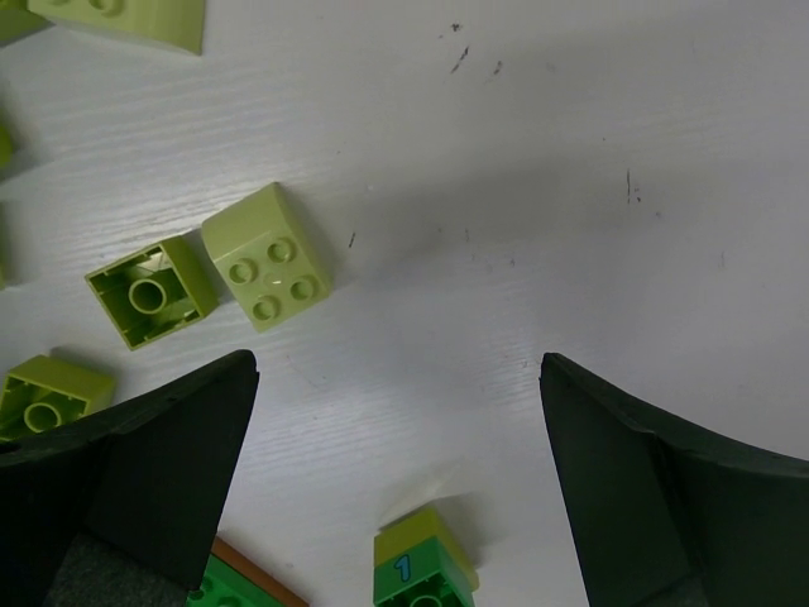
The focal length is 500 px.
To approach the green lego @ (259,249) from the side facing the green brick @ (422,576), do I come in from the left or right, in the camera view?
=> Right.
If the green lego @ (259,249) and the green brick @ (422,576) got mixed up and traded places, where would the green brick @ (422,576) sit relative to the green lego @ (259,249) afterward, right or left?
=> Left.
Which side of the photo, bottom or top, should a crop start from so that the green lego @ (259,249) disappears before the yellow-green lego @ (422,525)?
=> Top.
